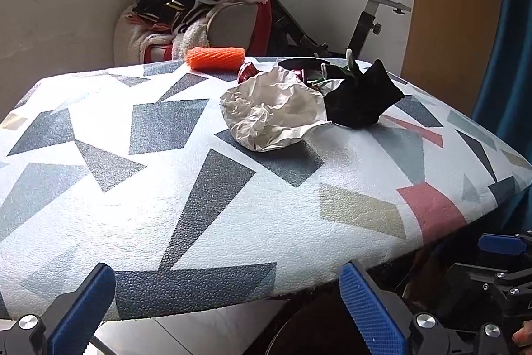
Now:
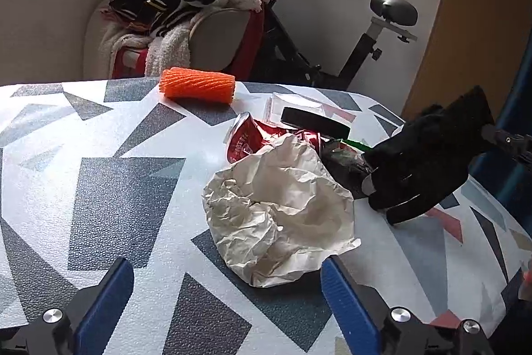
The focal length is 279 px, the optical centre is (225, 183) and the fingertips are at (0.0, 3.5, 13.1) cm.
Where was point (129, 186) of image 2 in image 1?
[169, 114]
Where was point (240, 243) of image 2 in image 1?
[245, 126]
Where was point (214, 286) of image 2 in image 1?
[230, 154]
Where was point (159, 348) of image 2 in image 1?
[190, 185]
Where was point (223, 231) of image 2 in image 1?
[234, 121]
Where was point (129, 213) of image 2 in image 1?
[170, 126]
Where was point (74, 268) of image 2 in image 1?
[133, 153]
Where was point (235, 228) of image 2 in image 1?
[242, 119]
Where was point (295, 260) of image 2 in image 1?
[284, 134]
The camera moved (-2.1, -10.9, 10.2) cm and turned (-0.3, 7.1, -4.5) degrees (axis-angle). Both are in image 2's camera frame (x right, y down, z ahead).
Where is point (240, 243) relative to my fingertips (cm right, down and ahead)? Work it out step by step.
In image 1: (245, 126)
Lens distortion: small
With the camera's turn undone = (245, 126) rotated by (0.3, -7.1, 4.5) degrees = (215, 125)
Shift in y = 125 − 243 = -118 px
Pixels from centre = 125 − 183 = -58 px
Depth = (focal length × move down − pixels from centre × move ahead) / shift = (279 × (-10.9) − (-58) × 10.2) / (-118) = (-3041.1 − (-591.6)) / (-118) = -2449.5 / (-118) = 20.8 cm
Right of the camera = (x − centre x) × depth / focal length = (240 − 225) × 20.8 / 279 = 1.1 cm
Down from the camera = (y − centre y) × depth / focal length = (243 − 183) × 20.8 / 279 = 4.5 cm
From the fingertips = (right, down, depth) − fingertips = (1.1, 4.5, 20.8) − (0.0, 3.5, 13.1) = (1.1, 1.0, 7.7) cm
Is that point where the fingertips would close? no
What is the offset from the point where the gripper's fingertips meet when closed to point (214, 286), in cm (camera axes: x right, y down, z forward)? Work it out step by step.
In image 1: (230, 154)
Lens distortion: small
With the camera's turn undone = (230, 154) rotated by (0.3, -7.1, 4.5) degrees = (198, 151)
Shift in y = 151 − 286 = -135 px
Pixels from centre = 151 − 183 = -32 px
Depth = (focal length × move down − pixels from centre × move ahead) / shift = (279 × (-10.9) − (-32) × 10.2) / (-135) = (-3041.1 − (-326.4)) / (-135) = -2714.7 / (-135) = 20.1 cm
Right of the camera ≈ -0.8 cm
Down from the camera ≈ 7.8 cm
From the fingertips = (right, down, depth) − fingertips = (-0.8, 7.8, 20.1) − (0.0, 3.5, 13.1) = (-0.8, 4.3, 7.0) cm
Is that point where the fingertips would close? no
